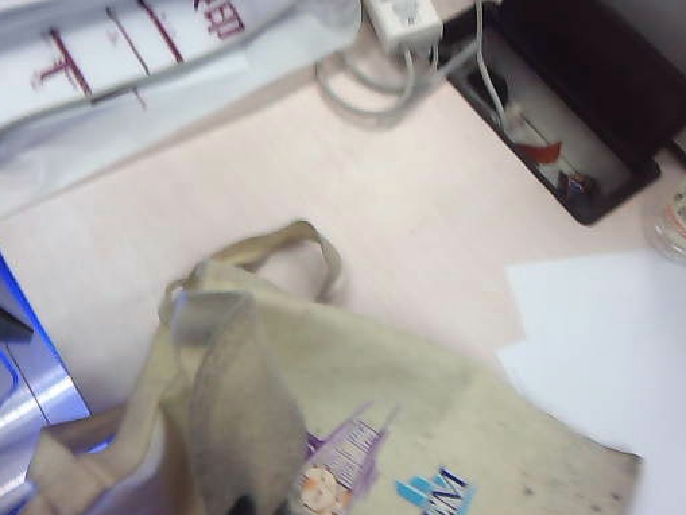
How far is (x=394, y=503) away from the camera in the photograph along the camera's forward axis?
1.456 feet

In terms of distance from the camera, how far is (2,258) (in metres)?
0.512

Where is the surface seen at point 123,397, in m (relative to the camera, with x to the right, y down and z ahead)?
(-0.173, 0.110, 0.475)

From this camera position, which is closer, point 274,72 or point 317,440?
point 317,440

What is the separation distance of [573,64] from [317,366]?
418 mm

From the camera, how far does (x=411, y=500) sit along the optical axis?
447 mm

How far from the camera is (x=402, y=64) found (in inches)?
25.43

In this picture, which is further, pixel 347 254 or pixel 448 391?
pixel 347 254

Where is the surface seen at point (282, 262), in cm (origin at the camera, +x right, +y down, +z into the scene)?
(-5.4, 0.4, 54.0)

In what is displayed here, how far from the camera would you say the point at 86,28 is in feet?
1.895

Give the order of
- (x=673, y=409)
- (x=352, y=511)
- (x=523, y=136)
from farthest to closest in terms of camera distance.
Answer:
(x=523, y=136) > (x=673, y=409) > (x=352, y=511)

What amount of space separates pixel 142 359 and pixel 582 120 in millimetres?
494

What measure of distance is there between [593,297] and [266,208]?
0.307 meters

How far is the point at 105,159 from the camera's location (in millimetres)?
553

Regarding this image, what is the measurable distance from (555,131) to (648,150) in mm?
89

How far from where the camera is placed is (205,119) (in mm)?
588

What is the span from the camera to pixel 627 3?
1.998 ft

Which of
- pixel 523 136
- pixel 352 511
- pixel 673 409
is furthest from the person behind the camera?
pixel 523 136

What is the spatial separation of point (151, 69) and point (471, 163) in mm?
318

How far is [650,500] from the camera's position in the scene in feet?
1.616

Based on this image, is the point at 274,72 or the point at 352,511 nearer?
the point at 352,511

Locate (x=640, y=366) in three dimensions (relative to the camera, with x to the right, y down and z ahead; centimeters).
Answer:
(25.6, 9.4, 54.0)

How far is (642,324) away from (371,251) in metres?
0.248
